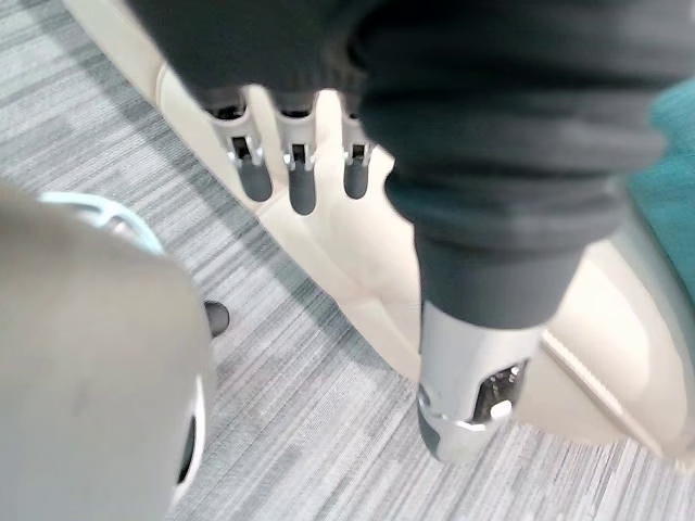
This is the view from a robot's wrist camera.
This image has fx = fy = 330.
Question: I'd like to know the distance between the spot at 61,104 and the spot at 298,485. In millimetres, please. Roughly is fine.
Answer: about 812 millimetres

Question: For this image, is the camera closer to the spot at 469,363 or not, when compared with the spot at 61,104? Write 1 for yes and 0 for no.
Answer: 1

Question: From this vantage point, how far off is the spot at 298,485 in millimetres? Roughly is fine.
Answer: about 636 millimetres

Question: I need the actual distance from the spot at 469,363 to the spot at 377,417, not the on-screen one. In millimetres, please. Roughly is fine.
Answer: about 727 millimetres

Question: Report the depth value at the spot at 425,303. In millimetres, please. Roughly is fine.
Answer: about 73 millimetres

